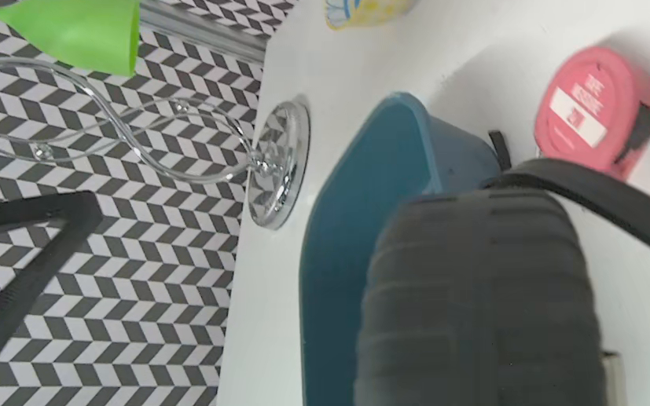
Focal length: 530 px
In camera coordinates, point (x=536, y=128) has a depth of two hundred thirty-six millimetres.
From the camera, point (x=582, y=15) is more distant than point (x=581, y=113) by thirty-four millimetres.
Of point (x=393, y=100) and point (x=244, y=374), the lower depth value goes to point (x=393, y=100).
The Euclidean distance from point (x=244, y=374) to point (x=536, y=128) measures four hundred seventy-two millimetres.
The photo places point (x=60, y=208) at a depth of two hundred sixty-four millimetres.
In this image, the depth of point (x=64, y=232) is roughly two hundred sixty-nine millimetres.
